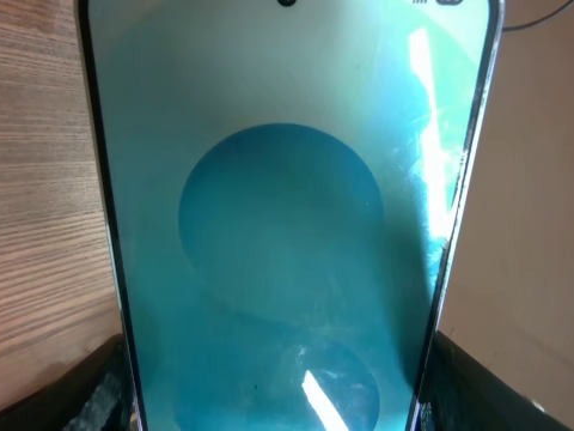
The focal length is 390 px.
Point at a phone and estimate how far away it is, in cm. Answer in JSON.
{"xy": [288, 109], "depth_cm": 6.7}
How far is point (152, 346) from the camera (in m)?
0.08
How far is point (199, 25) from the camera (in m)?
0.06
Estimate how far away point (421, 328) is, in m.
0.08
